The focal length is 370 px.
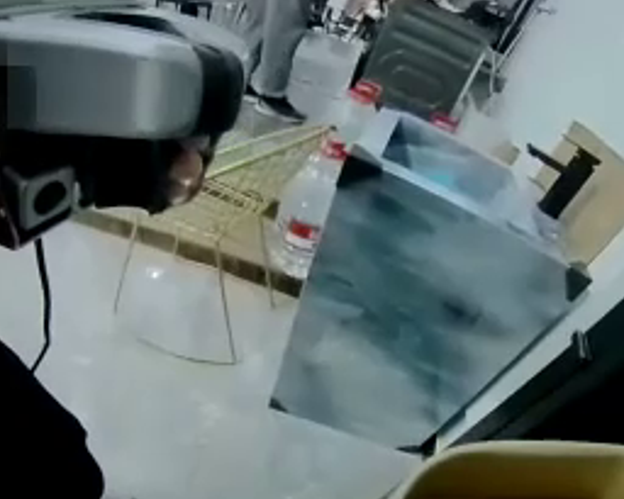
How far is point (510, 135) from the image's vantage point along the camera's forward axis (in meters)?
1.695

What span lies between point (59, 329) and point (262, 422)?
77.5cm

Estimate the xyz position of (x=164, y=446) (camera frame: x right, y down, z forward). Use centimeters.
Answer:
(-44.5, 52.7, 93.2)

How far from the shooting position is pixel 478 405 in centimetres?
83.2

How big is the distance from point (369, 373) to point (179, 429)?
0.590 m

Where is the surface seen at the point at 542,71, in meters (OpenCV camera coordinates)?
(1.026, -0.927, 1.616)

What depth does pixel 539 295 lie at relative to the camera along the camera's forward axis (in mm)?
652

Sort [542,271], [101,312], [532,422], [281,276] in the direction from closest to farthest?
1. [532,422]
2. [542,271]
3. [101,312]
4. [281,276]

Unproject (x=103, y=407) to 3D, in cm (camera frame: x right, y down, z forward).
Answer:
(-64.4, 42.3, 98.9)

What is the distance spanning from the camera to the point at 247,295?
4.808ft

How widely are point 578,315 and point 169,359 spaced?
117.5 cm

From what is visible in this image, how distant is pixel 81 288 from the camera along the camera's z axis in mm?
1327

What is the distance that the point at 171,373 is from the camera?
3.698 feet

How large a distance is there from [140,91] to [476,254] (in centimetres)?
65.5

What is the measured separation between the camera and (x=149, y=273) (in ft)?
4.758

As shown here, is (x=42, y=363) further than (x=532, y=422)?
Yes

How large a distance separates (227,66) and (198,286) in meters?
1.420

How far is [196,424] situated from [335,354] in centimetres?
49.5

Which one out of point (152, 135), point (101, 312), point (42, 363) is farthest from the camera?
point (101, 312)

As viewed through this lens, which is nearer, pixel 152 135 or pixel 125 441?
pixel 152 135

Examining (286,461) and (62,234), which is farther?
(62,234)

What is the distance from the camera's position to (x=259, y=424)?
1.047m

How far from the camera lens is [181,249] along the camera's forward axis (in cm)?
152.4
